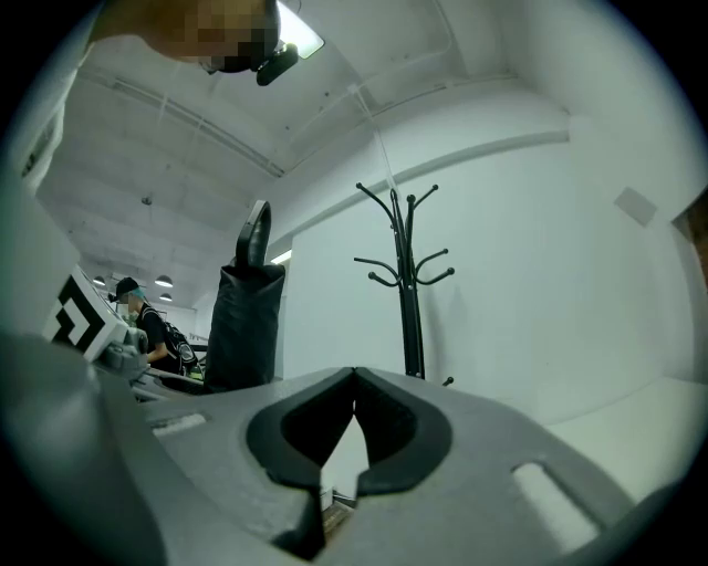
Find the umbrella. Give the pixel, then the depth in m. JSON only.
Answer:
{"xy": [246, 321], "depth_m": 0.132}

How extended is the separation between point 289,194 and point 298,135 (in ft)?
2.874

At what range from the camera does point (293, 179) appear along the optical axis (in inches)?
83.48

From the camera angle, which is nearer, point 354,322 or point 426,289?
point 426,289

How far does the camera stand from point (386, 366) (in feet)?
2.549

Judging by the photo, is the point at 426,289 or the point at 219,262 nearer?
the point at 426,289

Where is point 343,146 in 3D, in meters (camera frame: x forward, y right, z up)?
(1.650, -0.132, 1.594)

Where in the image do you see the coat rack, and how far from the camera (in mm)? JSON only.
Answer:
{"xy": [409, 287], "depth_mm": 515}

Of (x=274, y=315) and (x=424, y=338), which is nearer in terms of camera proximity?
(x=274, y=315)

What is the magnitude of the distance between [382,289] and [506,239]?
69.9 centimetres

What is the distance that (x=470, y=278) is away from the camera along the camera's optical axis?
0.698m

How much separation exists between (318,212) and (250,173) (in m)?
2.193

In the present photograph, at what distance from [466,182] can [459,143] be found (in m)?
0.352

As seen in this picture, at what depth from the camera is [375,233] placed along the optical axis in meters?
1.089

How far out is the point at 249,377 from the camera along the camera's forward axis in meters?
0.116

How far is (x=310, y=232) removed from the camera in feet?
5.150

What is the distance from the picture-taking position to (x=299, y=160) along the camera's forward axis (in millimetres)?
2189

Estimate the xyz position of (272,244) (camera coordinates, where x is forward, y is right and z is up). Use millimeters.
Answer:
(1937, -1025, 457)

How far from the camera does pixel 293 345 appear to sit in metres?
1.237
